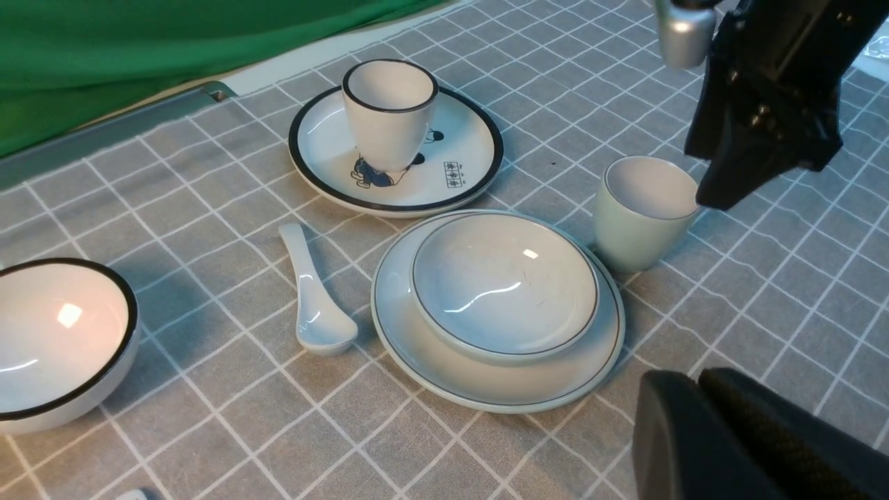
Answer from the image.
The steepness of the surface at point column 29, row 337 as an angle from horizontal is 31°.
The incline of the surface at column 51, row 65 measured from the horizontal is 78°.
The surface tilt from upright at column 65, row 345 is 75°.
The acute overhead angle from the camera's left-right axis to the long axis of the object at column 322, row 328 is 61°.
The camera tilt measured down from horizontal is 47°.
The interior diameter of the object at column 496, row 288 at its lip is 5 inches.
